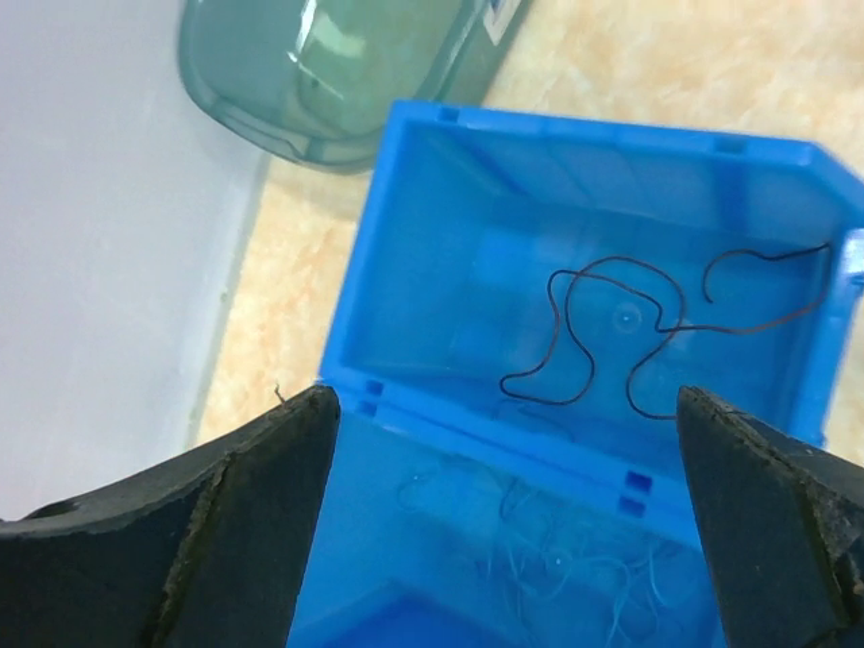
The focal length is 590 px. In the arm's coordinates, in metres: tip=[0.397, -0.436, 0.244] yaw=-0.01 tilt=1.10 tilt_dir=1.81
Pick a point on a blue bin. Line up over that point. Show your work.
Blue bin: at (509, 536)
Going straight down, the gripper lands at: (668, 414)
Error right in the image ~ -0.101 m
Error up in the image ~ -0.075 m
Image right, in the arm's axes = (cos(yaw), sin(yaw)) = (cos(-0.01), sin(-0.01)) = (1.000, -0.010)
Image up, in the arm's axes = (-sin(yaw), cos(yaw)) = (0.010, 1.000)
Move = error right * image right + error up * image up = -0.101 * (1.000, -0.010) + (-0.075) * (0.010, 1.000) = (-0.102, -0.074) m
Goal = tip + move = (0.397, -0.436) + (-0.102, -0.074) = (0.295, -0.510) m
Distance to move = sqrt((-0.102)**2 + (-0.074)**2) = 0.126 m
Lined up already (within 0.02 m)? 0.126 >= 0.02, so no
